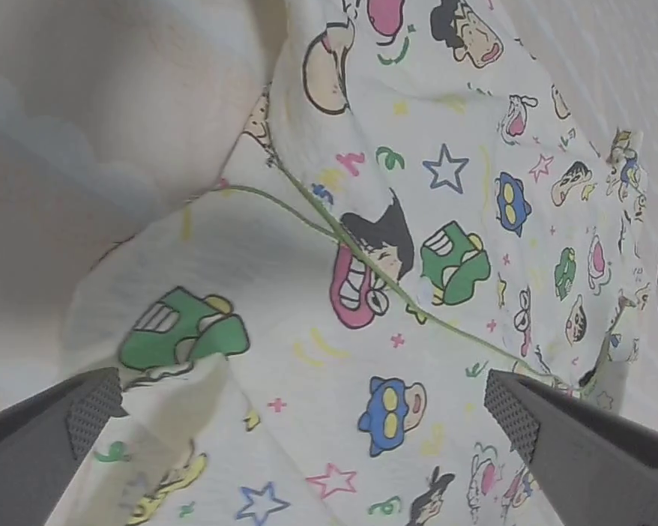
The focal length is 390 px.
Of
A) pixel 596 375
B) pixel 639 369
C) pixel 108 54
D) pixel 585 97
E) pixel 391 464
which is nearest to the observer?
pixel 108 54

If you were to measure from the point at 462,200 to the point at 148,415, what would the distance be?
17.8 centimetres

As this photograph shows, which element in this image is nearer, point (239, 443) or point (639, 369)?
point (239, 443)

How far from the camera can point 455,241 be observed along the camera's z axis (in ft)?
0.675

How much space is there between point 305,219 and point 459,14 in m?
0.146

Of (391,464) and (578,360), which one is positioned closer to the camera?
(391,464)

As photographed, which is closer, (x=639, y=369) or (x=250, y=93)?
(x=250, y=93)

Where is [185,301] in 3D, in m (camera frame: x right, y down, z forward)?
(-0.050, 0.015, 0.134)

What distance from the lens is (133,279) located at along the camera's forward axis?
4.80 inches

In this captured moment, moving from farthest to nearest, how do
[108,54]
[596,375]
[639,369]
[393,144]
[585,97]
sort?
[639,369], [596,375], [585,97], [393,144], [108,54]

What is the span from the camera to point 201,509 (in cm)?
15.3

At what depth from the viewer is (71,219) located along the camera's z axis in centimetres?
11.6

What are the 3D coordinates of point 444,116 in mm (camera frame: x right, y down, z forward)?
(59, -72, 184)

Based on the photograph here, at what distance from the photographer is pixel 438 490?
0.238 metres

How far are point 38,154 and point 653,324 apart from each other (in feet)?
2.741

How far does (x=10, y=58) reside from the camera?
0.094 meters

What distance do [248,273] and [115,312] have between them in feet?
0.161

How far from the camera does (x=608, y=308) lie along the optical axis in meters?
0.377

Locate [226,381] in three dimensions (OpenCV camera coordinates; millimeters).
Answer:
(-39, 47, 148)

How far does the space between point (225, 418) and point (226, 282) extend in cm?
5.5

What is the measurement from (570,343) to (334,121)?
333 mm

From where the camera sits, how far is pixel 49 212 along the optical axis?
0.111 meters

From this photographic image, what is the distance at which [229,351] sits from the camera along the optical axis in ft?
0.481
